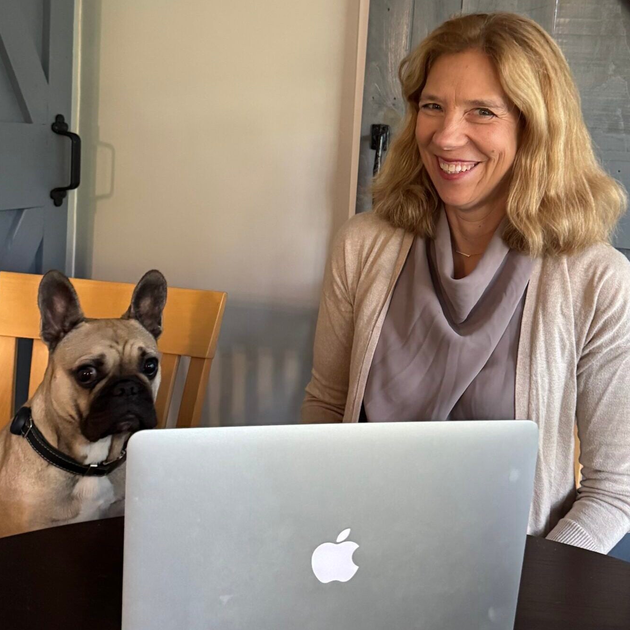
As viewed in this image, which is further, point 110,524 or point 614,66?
point 614,66

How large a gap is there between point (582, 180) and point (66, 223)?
1.59 m

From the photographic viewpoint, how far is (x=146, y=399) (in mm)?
1543

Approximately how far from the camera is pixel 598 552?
1.24 meters

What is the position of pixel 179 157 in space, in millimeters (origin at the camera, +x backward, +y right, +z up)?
(-2407, -402, 466)

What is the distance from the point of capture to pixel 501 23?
4.82 feet

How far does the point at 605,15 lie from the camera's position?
195 centimetres

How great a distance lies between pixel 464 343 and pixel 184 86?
1346mm

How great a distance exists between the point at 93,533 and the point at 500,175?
930mm

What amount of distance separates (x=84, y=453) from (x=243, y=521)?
2.94ft

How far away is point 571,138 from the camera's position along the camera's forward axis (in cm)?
150

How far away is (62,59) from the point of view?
2368 mm

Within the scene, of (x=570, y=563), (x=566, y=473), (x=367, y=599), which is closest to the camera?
(x=367, y=599)

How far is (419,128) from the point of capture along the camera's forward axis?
60.9 inches

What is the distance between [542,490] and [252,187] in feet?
4.23

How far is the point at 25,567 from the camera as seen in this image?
986 millimetres

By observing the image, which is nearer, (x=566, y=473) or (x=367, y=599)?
(x=367, y=599)

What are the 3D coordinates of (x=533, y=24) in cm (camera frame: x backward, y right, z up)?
(-148, 40, 54)

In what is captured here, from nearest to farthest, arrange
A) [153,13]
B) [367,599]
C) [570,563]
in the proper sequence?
[367,599], [570,563], [153,13]

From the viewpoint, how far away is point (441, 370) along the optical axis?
1.45m

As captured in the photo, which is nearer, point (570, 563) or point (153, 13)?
point (570, 563)

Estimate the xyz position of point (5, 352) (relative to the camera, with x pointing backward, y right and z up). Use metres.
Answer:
(-1.83, -0.68, -0.08)

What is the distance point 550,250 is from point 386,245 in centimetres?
33
